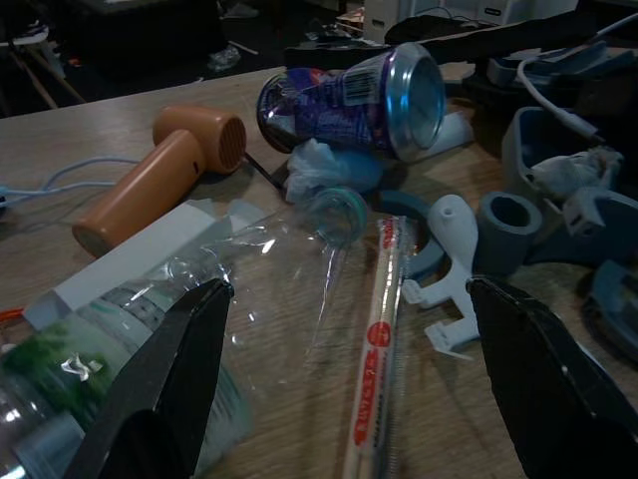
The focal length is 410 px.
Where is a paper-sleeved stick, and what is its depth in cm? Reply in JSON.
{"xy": [378, 338], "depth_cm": 17.0}
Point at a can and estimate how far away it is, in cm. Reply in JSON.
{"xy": [359, 94], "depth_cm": 22.7}
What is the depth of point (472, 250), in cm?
20.2
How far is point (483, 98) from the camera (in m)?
0.332
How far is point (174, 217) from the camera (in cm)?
21.9
